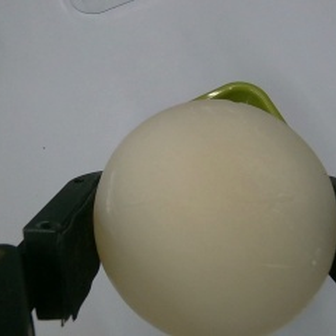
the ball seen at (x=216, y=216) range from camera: 0.068 meters
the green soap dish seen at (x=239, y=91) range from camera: 0.201 meters
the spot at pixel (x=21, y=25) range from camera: 0.277 meters
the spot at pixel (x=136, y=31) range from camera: 0.266 meters
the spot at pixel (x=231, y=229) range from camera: 0.067 meters
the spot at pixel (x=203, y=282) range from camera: 0.067 meters
